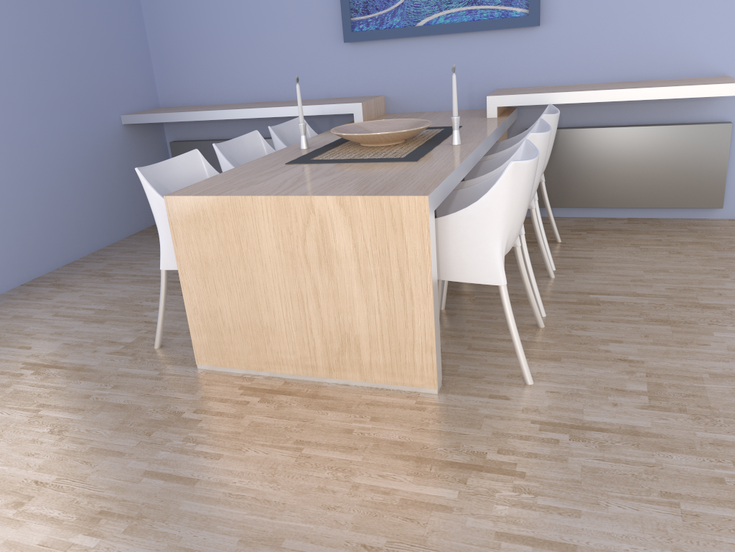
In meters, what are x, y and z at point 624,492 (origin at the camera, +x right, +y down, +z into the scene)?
(0.69, 0.58, 1.71)

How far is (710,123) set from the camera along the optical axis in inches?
145

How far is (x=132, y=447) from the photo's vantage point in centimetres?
210

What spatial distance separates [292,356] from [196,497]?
2.29ft

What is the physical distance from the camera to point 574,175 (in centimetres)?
402

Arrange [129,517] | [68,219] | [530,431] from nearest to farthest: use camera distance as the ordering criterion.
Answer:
[129,517], [530,431], [68,219]

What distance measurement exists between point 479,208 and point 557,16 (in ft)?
7.43

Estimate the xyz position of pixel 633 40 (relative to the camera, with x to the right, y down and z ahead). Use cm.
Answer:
(155, -137, 372)

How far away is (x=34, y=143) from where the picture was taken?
384 centimetres

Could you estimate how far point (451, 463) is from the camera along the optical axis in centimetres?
189

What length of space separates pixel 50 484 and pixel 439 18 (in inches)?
131

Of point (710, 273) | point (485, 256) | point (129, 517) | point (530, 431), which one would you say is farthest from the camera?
point (710, 273)

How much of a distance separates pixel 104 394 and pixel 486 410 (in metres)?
1.45

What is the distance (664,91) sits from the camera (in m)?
3.35

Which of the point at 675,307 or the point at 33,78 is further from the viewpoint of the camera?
the point at 33,78

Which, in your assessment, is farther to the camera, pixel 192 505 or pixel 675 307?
pixel 675 307

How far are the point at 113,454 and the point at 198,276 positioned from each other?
70cm

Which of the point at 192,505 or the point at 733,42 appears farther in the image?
the point at 733,42

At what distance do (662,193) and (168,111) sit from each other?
332cm

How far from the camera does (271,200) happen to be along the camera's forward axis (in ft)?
7.22

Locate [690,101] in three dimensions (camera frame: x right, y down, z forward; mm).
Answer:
(1893, -1021, 3734)

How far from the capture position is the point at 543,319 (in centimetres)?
276

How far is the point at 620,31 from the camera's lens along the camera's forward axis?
3728 millimetres
